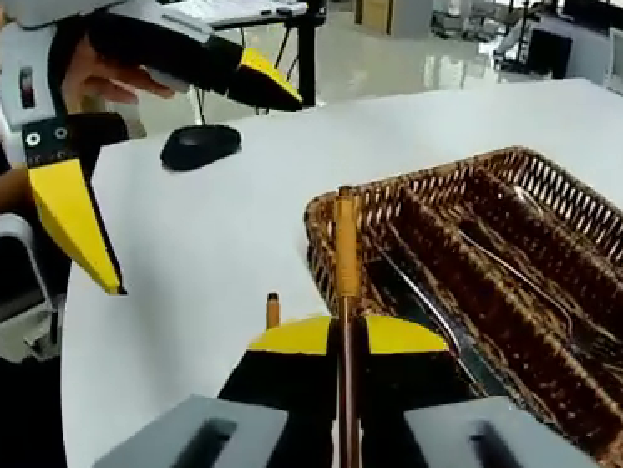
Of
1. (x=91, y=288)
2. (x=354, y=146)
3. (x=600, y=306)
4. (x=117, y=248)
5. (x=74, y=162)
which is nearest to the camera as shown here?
(x=74, y=162)

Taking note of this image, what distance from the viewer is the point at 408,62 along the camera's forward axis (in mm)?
3119

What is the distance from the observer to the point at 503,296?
19.1 cm

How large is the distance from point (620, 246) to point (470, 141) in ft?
0.818

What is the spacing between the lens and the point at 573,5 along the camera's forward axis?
2.484 metres

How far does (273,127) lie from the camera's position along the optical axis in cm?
45.7

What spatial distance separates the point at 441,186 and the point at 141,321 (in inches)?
10.74

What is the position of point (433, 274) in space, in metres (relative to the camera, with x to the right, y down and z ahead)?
(0.091, 0.033, 0.256)

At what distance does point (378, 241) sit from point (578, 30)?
149.61 inches

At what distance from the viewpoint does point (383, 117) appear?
473 mm

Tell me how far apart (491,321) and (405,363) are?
0.506 ft

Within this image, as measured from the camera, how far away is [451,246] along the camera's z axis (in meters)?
0.230

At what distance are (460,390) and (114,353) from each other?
0.741 feet

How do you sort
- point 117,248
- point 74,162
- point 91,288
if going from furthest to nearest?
point 117,248 > point 91,288 > point 74,162

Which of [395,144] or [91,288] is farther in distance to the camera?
[395,144]

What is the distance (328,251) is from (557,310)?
18.0 centimetres

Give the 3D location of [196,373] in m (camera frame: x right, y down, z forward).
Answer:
(-0.074, 0.093, 0.208)

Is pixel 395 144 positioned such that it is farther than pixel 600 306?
Yes

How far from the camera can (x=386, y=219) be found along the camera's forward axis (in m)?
0.299

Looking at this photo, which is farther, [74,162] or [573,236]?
[573,236]

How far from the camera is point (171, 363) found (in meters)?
0.212

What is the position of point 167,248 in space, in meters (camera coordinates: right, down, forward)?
(-0.125, 0.017, 0.291)

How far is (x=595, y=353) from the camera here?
182 millimetres
